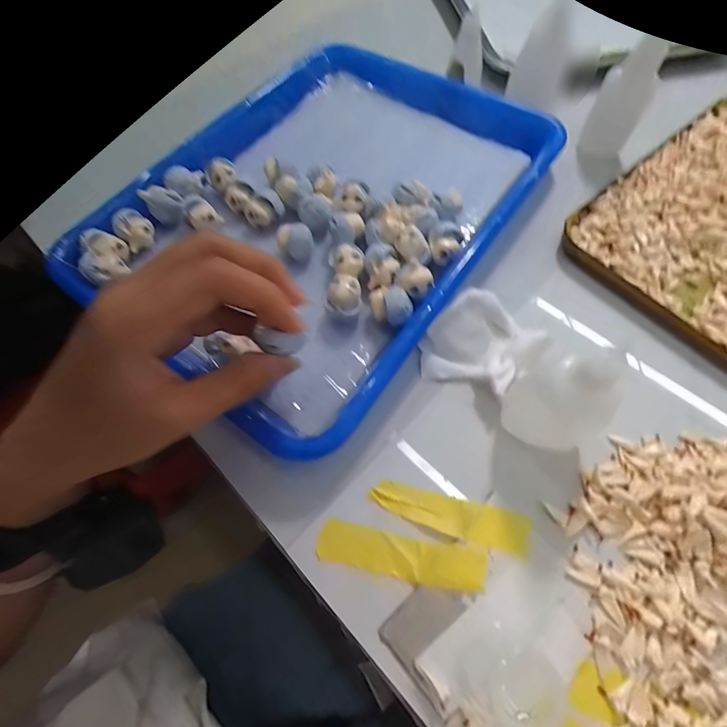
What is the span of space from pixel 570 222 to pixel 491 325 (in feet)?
0.362

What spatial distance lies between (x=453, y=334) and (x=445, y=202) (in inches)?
3.80

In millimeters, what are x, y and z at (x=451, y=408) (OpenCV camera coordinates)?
(56, 28, 240)

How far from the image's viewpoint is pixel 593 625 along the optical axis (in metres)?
0.175

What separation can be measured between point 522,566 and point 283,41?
1.696 ft

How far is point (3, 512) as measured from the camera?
0.560 feet

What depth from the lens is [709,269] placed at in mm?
258

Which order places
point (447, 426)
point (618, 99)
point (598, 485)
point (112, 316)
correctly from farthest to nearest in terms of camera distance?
point (618, 99) → point (447, 426) → point (598, 485) → point (112, 316)

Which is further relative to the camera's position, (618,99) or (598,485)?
(618,99)

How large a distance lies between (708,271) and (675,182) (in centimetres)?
7.4

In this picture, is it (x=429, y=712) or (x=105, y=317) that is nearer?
(x=105, y=317)

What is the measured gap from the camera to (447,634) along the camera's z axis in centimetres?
17.6

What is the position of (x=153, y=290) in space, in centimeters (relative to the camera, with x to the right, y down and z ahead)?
(-7.6, -2.6, 13.8)

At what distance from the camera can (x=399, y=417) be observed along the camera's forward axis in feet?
0.760

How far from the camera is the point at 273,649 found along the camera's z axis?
1.025ft

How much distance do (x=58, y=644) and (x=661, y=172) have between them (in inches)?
23.83

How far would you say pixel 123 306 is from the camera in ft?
0.458

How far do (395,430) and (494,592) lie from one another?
0.095 meters

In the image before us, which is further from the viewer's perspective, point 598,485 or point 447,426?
point 447,426

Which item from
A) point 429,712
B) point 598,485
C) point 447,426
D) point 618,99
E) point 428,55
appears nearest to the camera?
point 429,712

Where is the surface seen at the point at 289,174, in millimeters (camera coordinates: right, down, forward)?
(-55, -141, 283)

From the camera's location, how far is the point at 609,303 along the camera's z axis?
25.3cm

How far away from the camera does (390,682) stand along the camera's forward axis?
0.175 m
